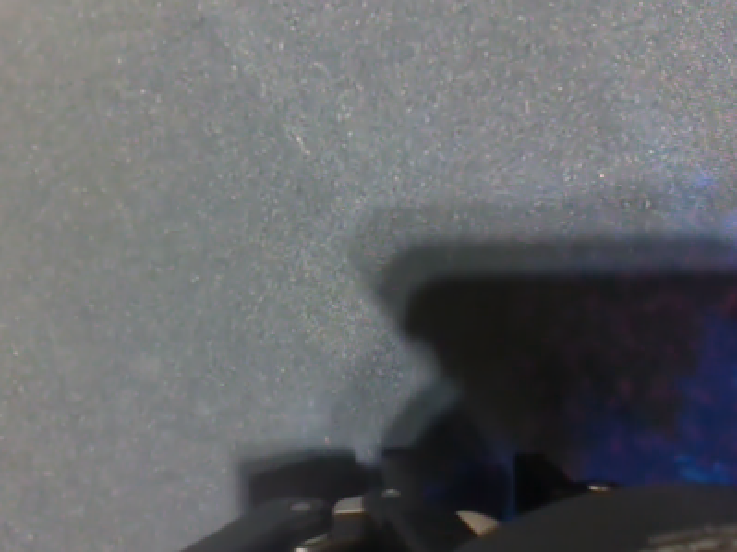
Q: Give me the depth of point (242, 61). I need it in inches. Return JSON.
A: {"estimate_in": 8.6}
Q: how far away is point (564, 392) from the camera in this shot
I need it in inches. Return JSON.
A: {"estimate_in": 8.9}
Q: Depth to point (385, 143), please. I need it in inches. Return JSON.
A: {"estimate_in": 8.7}
Q: Where along the depth axis is point (654, 128), counting from the camera, in inches? Return JSON.
A: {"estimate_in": 8.8}
Q: I need the actual distance from point (242, 61) to point (564, 392), not the on-screen one. I need it in inches. Return JSON.
A: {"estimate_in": 4.8}
Q: How far would I have to move to get from point (510, 207) to point (643, 316) in a straight line, in inches? Return JSON.
A: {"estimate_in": 1.8}
